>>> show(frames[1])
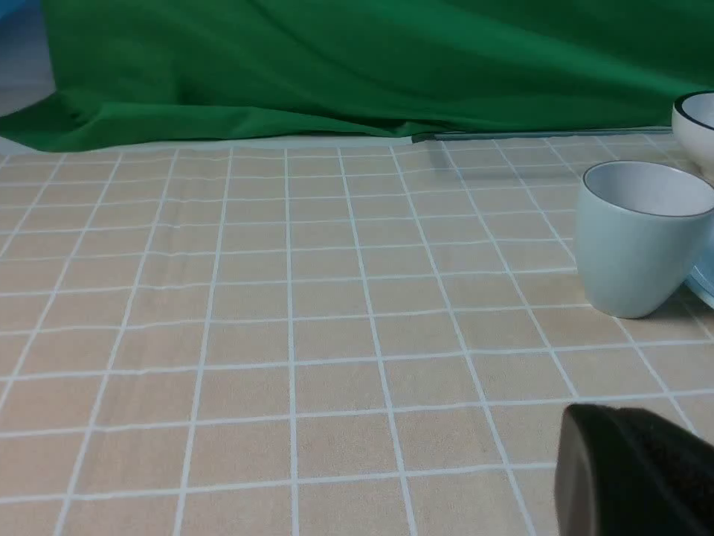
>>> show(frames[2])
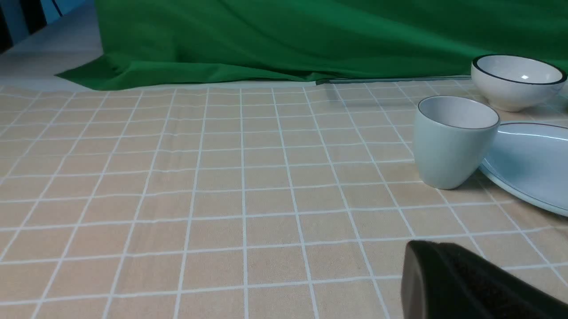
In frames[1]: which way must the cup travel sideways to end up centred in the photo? Left.
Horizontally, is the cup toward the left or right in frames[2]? Right.
